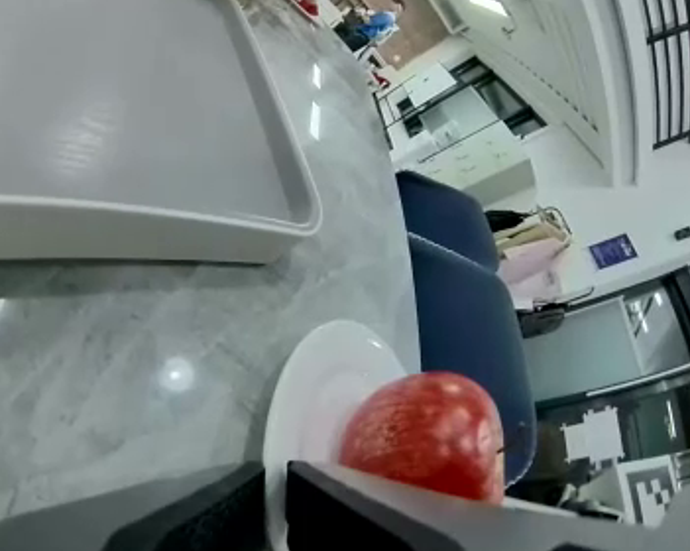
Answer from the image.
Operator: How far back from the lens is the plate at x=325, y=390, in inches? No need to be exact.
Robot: 5 in
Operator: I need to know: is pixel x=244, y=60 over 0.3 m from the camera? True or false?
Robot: false
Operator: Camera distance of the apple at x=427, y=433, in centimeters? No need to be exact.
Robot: 12 cm
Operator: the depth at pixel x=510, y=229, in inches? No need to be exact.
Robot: 114 in
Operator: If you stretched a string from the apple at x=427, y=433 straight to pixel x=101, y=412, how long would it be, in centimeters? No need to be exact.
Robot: 12 cm
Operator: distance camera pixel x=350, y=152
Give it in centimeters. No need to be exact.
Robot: 35 cm
